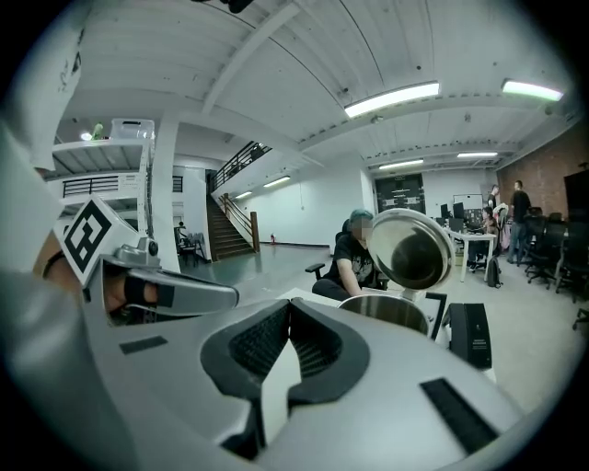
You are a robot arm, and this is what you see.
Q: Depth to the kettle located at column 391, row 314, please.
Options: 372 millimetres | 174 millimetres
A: 174 millimetres
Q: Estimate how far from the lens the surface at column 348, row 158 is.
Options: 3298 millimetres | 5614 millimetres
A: 3298 millimetres
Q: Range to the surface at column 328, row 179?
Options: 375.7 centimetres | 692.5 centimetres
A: 375.7 centimetres
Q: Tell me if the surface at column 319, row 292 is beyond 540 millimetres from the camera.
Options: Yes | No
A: Yes
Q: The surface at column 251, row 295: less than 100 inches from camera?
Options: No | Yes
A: Yes
